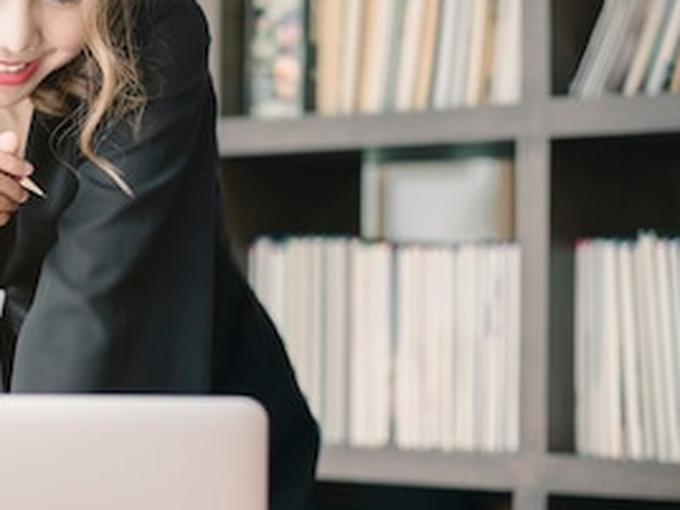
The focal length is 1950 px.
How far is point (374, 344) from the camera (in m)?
2.727
